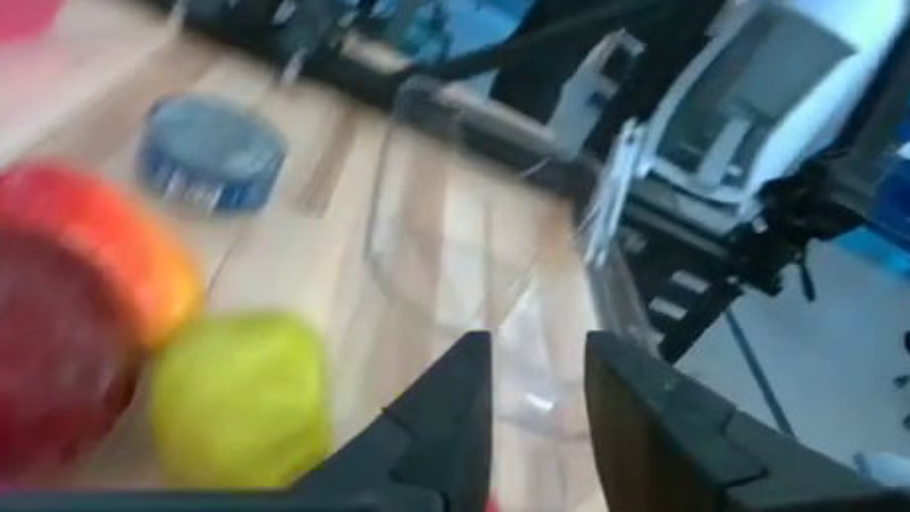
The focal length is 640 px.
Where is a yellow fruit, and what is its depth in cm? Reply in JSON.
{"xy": [242, 366], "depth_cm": 23.1}
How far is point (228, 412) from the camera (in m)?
0.227
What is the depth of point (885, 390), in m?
2.990
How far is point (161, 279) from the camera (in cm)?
27.1
